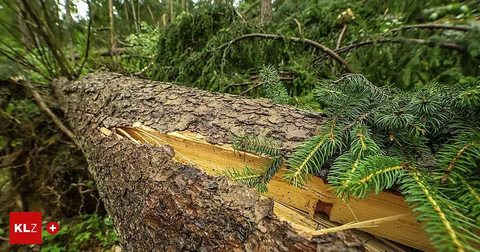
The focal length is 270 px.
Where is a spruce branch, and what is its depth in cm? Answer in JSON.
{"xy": [273, 85], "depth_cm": 92.4}
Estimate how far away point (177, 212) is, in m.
0.632
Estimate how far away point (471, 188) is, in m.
0.437
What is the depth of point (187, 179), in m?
0.659
